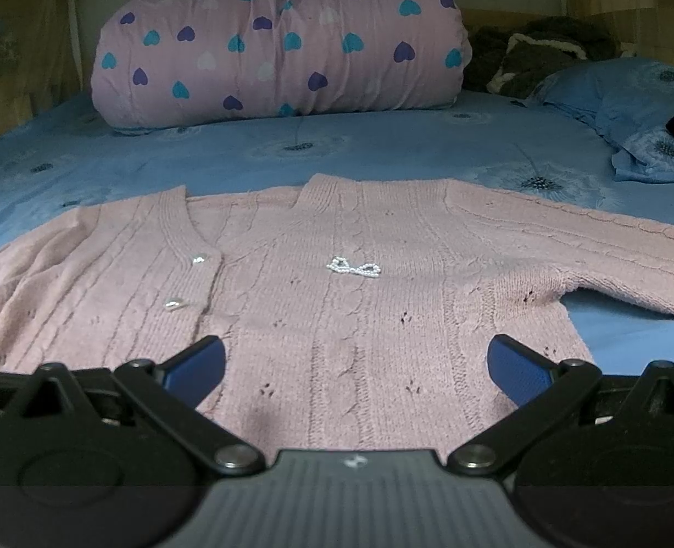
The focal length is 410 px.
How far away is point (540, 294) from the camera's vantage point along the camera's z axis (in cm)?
21.0

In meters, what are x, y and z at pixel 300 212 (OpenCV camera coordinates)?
(-0.033, -0.055, 0.364)

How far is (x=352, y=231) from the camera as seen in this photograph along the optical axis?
1.056 feet

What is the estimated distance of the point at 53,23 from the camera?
106.3 centimetres

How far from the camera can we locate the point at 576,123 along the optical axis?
2.127 ft

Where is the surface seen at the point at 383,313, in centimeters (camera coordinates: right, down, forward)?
(2.7, 2.2, 23.3)

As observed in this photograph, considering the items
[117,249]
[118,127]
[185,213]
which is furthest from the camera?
[118,127]

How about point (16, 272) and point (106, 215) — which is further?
point (106, 215)

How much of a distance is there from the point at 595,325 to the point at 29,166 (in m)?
1.072

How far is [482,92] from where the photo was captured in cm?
98.9

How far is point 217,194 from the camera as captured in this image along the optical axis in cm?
41.6

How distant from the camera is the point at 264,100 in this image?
2.573ft

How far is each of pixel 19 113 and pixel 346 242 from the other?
145.9cm

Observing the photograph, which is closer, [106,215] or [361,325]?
[361,325]

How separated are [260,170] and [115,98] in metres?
0.562

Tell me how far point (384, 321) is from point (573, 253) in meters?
0.153

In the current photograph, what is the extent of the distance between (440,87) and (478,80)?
35.8 centimetres

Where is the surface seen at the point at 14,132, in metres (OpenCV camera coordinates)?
(-1.122, -0.452, 1.011)

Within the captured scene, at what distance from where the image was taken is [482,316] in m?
0.213

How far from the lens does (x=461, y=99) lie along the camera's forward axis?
0.899 m

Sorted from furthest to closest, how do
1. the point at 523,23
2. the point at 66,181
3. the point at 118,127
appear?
the point at 523,23
the point at 118,127
the point at 66,181

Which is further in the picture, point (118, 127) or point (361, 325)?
point (118, 127)

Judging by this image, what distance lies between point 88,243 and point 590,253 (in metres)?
0.443
